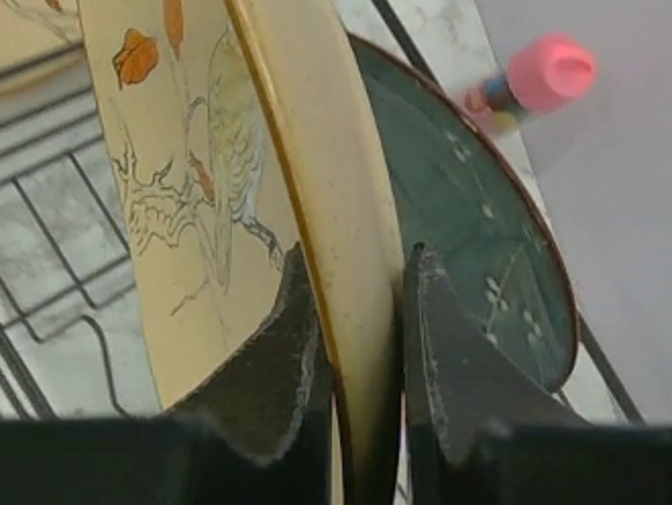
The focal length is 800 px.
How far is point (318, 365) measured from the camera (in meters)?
0.098

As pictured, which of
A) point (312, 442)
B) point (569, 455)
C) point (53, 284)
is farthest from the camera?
point (53, 284)

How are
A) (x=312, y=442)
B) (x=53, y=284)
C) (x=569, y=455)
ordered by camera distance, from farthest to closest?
(x=53, y=284), (x=312, y=442), (x=569, y=455)

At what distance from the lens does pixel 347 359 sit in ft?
0.338

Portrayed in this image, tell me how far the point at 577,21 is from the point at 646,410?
27.2cm

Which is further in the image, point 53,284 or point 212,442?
point 53,284

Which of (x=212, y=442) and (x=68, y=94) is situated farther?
(x=68, y=94)

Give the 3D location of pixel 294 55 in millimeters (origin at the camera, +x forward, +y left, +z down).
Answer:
(102, 5, -26)

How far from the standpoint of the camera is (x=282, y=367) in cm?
9.6

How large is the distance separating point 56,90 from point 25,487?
439mm

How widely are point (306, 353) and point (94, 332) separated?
0.348 m

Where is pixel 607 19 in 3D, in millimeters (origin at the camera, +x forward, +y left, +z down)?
(492, -176, -150)

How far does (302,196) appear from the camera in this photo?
9.8 centimetres

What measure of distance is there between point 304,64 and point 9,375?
0.346 metres

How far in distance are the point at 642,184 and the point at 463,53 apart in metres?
0.163

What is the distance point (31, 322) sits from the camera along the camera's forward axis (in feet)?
1.354

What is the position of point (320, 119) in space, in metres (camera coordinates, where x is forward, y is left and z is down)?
(0.105, 0.002, -0.018)

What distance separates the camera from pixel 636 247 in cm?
52.3

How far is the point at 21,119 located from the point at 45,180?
36 mm

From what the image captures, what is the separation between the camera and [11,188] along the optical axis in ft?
1.376

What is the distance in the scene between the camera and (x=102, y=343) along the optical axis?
42.7 cm

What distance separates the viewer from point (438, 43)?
0.568m
